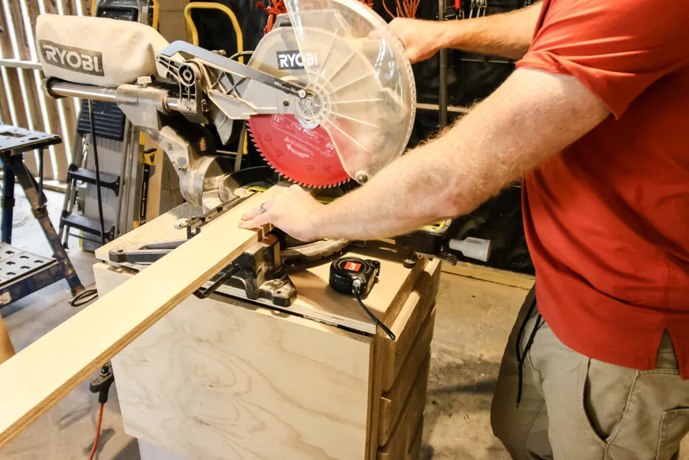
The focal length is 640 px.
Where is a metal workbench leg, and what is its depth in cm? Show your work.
Position in the image: (44, 220)
Edge pixels: (13, 156), (79, 291)
Apparent size = √((79 - 13)² + (291 - 156)²) = 150 px
Actual size ≈ 48.0 cm
Distance from the camera = focal length × actual size / apparent size = 640 × 48.0 / 150 = 204.8 cm
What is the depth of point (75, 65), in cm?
122.5
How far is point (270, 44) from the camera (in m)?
1.106
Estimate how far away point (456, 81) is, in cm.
227.3
